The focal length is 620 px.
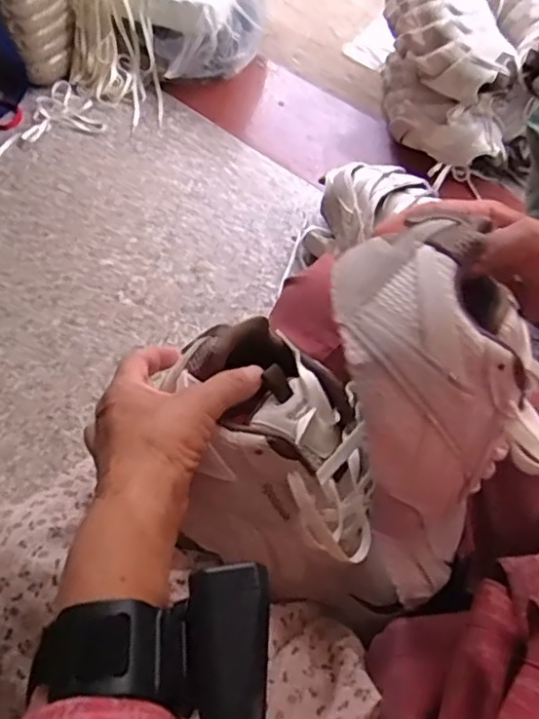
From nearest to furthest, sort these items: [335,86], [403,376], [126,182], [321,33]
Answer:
[403,376]
[126,182]
[335,86]
[321,33]

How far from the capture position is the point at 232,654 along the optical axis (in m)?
0.28

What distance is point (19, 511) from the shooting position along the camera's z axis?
1.343 feet

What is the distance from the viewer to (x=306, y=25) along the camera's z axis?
144.8cm

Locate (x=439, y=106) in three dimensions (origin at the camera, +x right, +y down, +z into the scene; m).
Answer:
(0.309, -0.459, 1.050)

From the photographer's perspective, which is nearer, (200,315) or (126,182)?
(200,315)

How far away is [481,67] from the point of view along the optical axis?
936mm

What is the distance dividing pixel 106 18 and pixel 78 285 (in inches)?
22.74

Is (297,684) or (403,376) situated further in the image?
(297,684)

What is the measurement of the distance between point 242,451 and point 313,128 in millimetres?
970

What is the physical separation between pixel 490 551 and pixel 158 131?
106.5 centimetres

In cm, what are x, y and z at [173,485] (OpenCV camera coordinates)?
(-4.4, 5.9, 31.7)

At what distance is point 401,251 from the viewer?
31.4 centimetres

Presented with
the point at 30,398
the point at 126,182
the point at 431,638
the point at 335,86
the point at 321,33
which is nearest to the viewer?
the point at 431,638

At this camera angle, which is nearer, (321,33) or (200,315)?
(200,315)

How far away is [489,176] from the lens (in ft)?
3.64

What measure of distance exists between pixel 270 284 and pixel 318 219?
14.9 centimetres

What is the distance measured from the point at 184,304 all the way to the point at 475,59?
615 millimetres

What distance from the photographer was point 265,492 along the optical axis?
0.37m

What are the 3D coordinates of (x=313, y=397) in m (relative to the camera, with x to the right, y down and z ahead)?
(0.031, 0.021, 0.403)

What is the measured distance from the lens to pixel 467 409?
0.982ft

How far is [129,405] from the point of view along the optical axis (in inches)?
13.88
